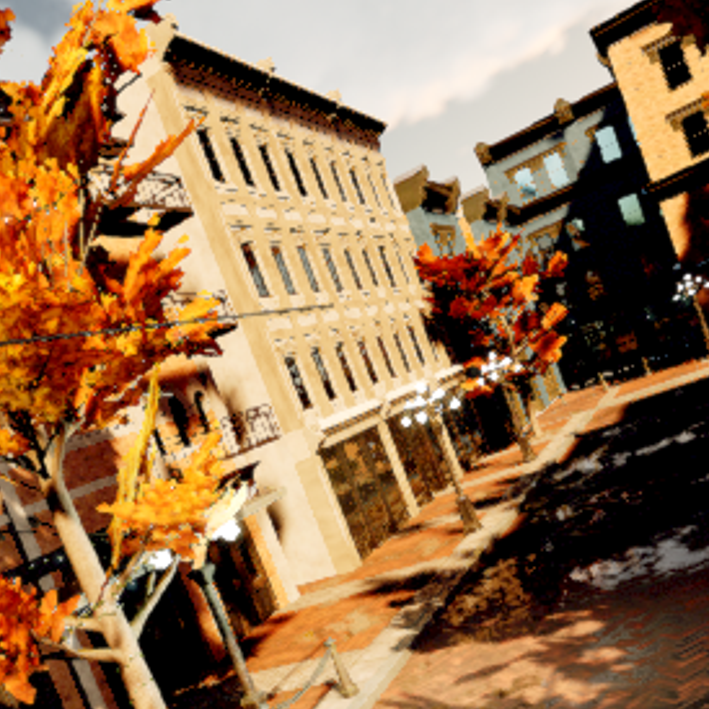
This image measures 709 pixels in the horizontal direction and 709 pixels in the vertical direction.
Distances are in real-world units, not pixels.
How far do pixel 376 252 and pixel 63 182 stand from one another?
21.4 metres

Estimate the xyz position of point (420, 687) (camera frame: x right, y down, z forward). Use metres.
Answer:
(0.91, 4.61, 10.95)

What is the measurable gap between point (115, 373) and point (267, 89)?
19.1 meters

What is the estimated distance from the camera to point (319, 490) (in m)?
20.0

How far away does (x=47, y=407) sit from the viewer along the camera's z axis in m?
7.81

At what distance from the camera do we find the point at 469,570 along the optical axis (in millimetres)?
15972

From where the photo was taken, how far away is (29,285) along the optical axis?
677 centimetres

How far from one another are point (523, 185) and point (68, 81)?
4690cm

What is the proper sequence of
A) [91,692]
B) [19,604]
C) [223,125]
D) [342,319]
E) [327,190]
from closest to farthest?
[19,604], [91,692], [223,125], [342,319], [327,190]

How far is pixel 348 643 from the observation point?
13.9 meters

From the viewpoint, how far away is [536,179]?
5313 cm

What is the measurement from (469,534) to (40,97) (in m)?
13.4

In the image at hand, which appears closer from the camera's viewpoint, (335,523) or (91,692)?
(91,692)

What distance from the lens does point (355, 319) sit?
2586cm

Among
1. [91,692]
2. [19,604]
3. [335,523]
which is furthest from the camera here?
[335,523]

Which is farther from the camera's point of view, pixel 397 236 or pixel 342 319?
pixel 397 236

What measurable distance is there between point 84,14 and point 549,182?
45.6m

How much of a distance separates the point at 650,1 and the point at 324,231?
21.2 m

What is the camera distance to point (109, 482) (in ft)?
48.9

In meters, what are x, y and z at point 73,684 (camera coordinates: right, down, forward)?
(-4.55, 5.32, 12.33)

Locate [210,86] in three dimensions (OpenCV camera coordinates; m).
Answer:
(-3.83, -6.68, 22.73)

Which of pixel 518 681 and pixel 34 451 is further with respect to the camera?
pixel 518 681

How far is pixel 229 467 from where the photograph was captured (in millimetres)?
18722
